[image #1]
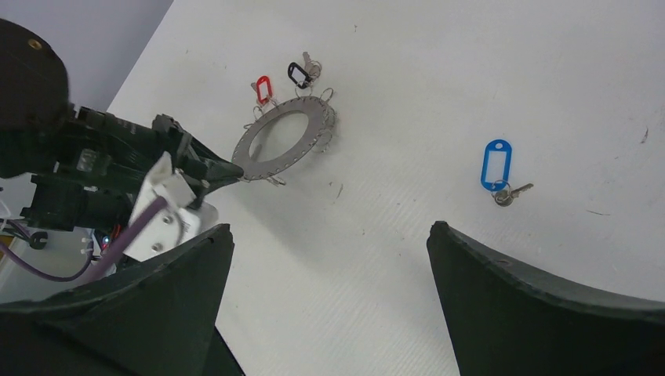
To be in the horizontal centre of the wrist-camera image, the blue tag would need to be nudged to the left.
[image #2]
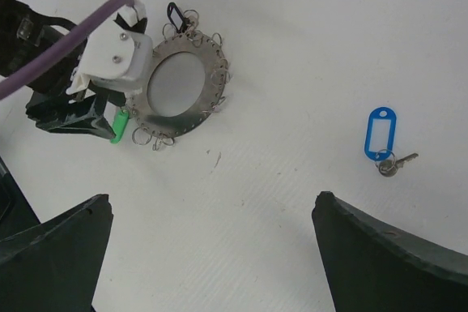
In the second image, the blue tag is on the right.
